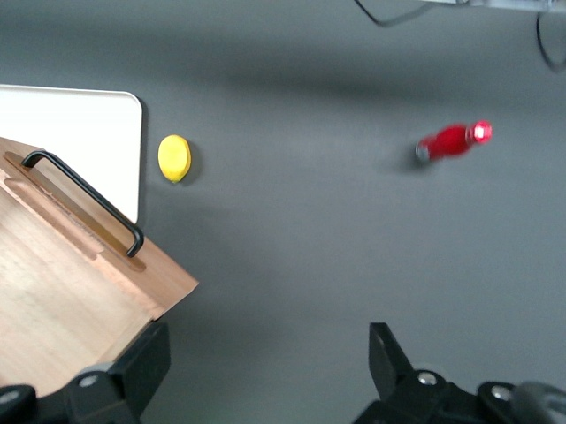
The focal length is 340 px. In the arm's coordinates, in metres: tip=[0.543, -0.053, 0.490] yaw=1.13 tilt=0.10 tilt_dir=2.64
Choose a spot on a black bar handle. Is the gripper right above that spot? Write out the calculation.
Black bar handle: pixel (38, 155)
Where the gripper would land: (282, 232)
Offset right in the picture ≈ -0.269 m
Offset up in the picture ≈ 0.118 m
Picture right, in the arm's axes = (cos(yaw), sin(yaw)) = (cos(1.13), sin(1.13)) = (0.427, 0.904)
Picture up, in the arm's axes = (-sin(yaw), cos(yaw)) = (-0.904, 0.427)
Move = offset right · picture right + offset up · picture up = -0.269 · (0.427, 0.904) + 0.118 · (-0.904, 0.427) = (-0.222, -0.193) m
New position = tip + move = (0.543, -0.053) + (-0.222, -0.193) = (0.321, -0.246) m
Distance to move = √((-0.222)² + (-0.193)²) = 0.294 m
Lined up (within 0.02 m)? 0.294 ≥ 0.02, so no
